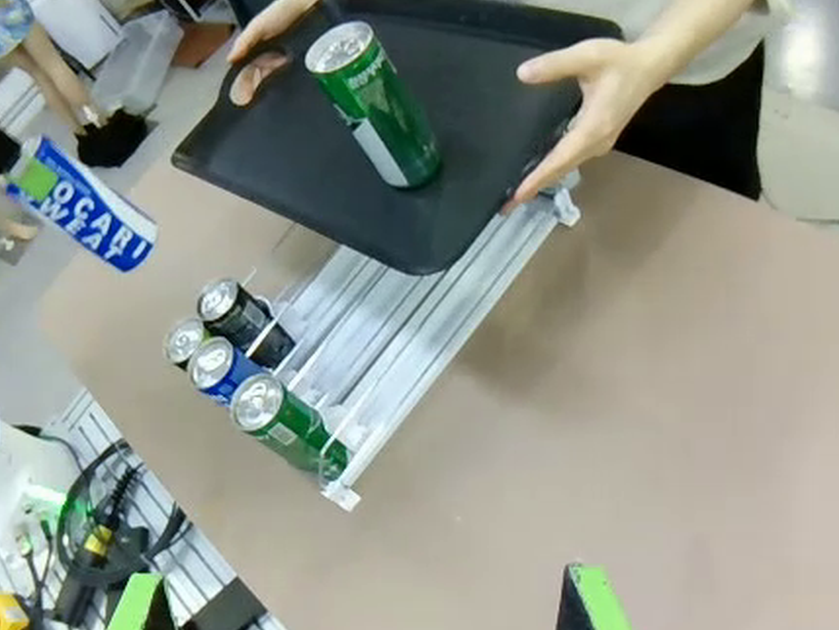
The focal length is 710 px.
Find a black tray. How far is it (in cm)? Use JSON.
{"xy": [284, 149], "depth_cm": 67.5}
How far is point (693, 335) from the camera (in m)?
0.593
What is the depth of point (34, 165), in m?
0.432
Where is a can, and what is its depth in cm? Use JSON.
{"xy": [349, 61], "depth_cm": 47.0}
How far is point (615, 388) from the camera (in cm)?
60.4
